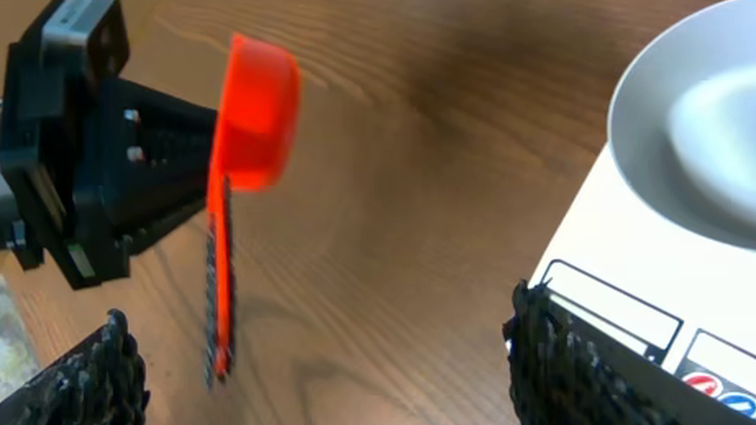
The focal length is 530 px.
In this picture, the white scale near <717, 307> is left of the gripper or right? right
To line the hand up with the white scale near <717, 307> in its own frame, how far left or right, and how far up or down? right 19 cm, then down 9 cm
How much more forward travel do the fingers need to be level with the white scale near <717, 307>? 13 cm
